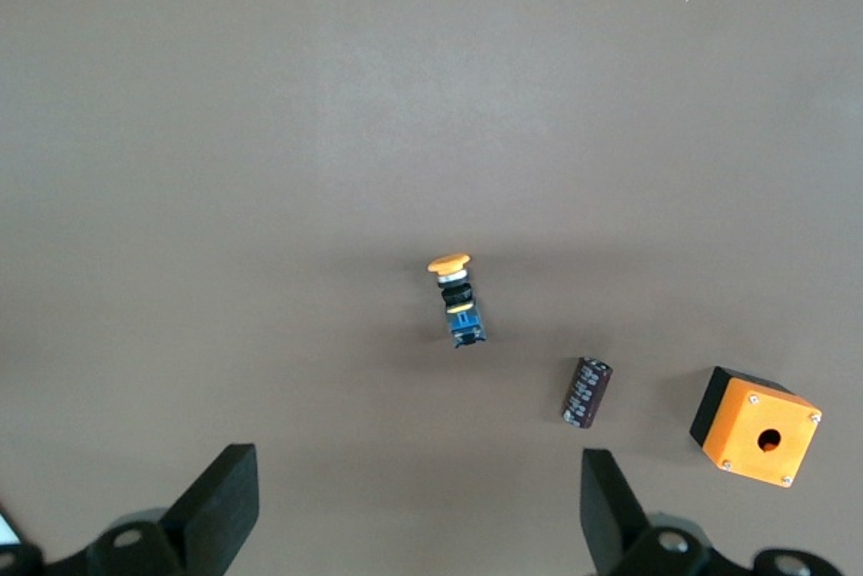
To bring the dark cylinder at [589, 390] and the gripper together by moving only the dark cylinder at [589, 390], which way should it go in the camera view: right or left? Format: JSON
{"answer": "left"}
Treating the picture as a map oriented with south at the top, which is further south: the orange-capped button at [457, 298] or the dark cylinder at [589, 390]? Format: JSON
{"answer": "the orange-capped button"}
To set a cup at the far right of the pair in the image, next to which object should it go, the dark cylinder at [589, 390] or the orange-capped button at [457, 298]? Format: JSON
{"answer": "the dark cylinder"}
